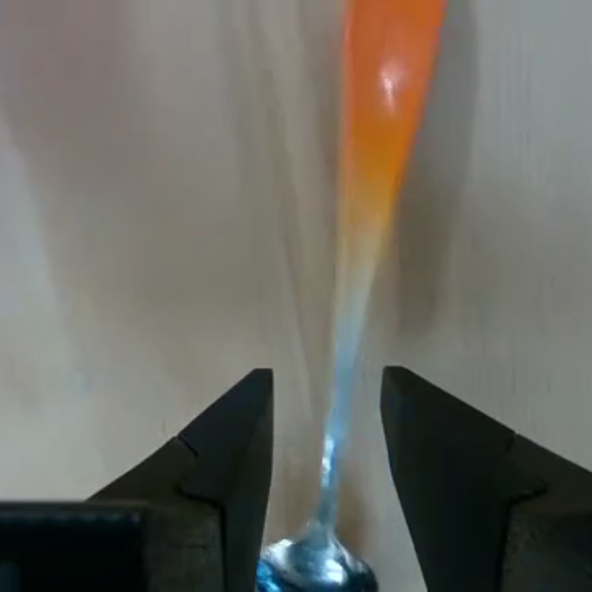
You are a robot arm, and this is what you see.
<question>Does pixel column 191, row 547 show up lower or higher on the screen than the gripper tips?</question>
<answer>Lower</answer>
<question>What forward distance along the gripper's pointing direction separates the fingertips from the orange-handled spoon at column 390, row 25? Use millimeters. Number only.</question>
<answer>6</answer>
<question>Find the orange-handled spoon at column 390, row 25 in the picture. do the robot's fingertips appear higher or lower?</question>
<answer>Lower</answer>
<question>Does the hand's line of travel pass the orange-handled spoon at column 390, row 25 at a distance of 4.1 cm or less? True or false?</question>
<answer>False</answer>
